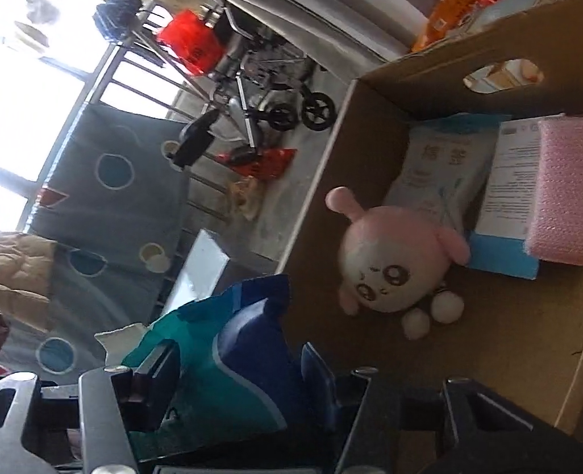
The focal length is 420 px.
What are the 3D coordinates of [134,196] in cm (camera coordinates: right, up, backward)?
(-91.4, 24.3, -236.7)

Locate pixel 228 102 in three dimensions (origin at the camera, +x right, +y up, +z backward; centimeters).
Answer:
(-32.0, 71.5, -215.0)

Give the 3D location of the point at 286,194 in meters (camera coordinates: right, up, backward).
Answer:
(-0.026, 0.219, -2.167)

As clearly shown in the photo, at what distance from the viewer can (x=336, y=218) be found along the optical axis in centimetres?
41.0

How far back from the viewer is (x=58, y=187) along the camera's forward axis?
7.130 ft

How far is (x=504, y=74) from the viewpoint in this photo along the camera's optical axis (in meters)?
0.32

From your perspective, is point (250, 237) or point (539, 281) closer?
point (539, 281)

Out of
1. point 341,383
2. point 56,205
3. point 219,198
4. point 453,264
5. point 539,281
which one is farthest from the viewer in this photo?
point 219,198

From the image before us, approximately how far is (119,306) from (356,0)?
200.0cm

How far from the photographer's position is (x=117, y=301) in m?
2.29

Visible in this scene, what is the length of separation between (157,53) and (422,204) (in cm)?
237.1

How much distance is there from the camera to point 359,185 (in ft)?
1.40

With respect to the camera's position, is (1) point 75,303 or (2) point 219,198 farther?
(2) point 219,198

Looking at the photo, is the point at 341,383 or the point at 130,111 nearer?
the point at 341,383

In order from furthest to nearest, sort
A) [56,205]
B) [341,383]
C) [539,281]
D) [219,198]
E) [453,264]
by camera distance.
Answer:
[219,198] → [56,205] → [453,264] → [539,281] → [341,383]

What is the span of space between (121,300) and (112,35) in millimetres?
1607

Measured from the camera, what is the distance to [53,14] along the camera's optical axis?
2.41m

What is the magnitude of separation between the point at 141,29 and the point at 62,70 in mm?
703

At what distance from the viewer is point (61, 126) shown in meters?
2.48

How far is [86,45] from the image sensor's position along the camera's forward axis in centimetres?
256.1

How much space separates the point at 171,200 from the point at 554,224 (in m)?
2.41

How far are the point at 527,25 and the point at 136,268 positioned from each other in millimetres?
2379

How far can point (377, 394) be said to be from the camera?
0.09m
